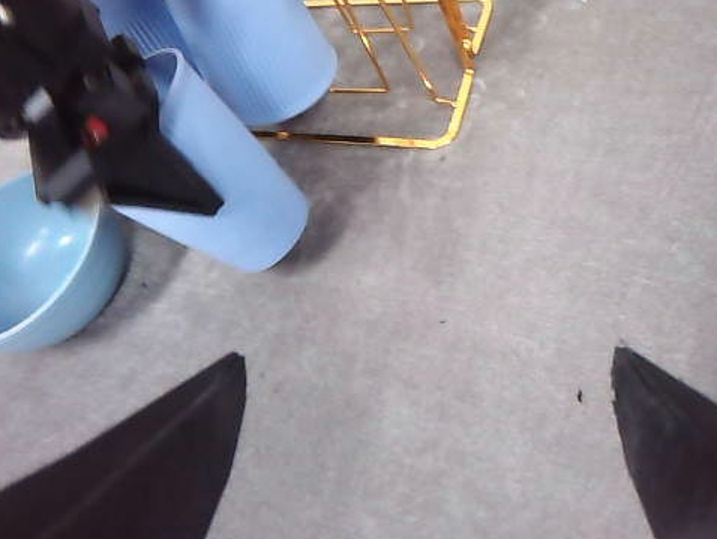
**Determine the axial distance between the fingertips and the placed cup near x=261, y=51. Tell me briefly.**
28.3 centimeters in the pointing direction.

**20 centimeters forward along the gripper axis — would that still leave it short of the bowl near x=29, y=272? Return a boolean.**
True

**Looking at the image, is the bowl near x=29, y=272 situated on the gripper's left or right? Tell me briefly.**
Left, judging by the image.

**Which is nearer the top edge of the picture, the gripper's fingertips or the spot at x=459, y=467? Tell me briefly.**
The gripper's fingertips are nearer the top of the picture than the spot at x=459, y=467.

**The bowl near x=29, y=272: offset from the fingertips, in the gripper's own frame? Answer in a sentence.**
It's 26.2 centimeters to the left, 12.8 centimeters down and 30.0 centimeters forward.

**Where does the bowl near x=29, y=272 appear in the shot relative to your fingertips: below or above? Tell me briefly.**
In the shot, the bowl near x=29, y=272 is above the fingertips.

